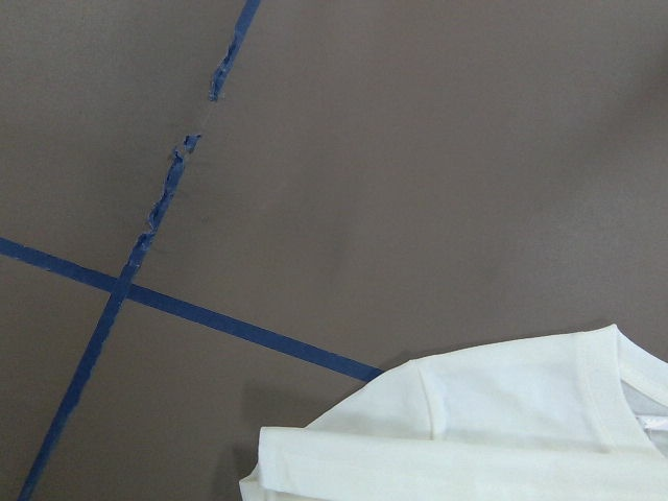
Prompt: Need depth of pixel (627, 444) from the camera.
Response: 0.291 meters.

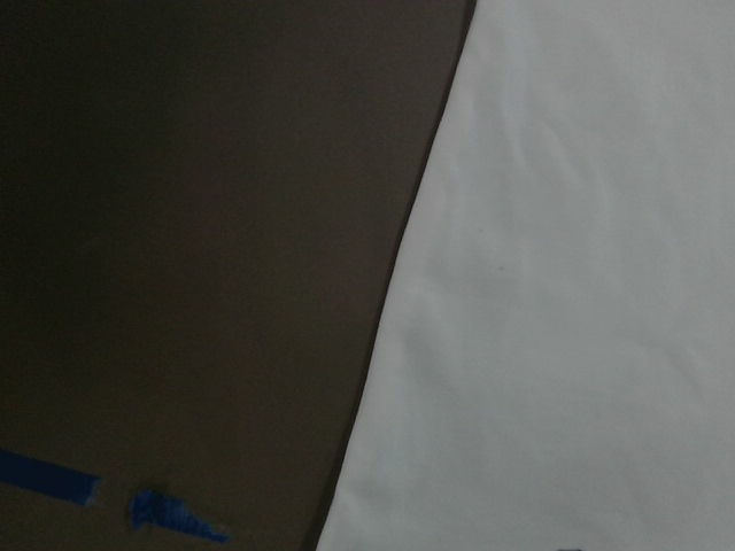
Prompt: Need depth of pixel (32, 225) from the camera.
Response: 0.173 meters.

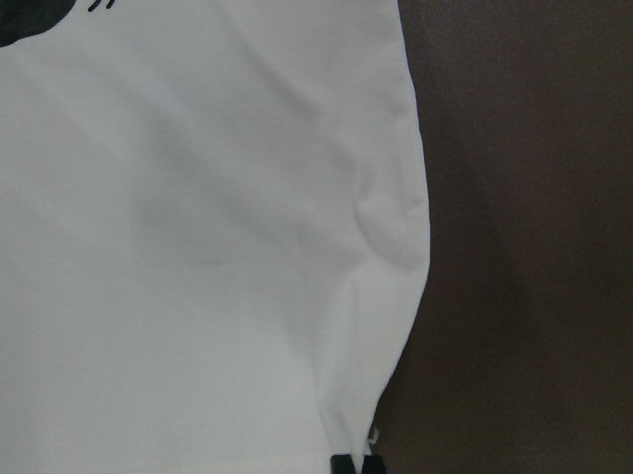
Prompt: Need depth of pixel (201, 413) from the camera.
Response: 0.224 meters.

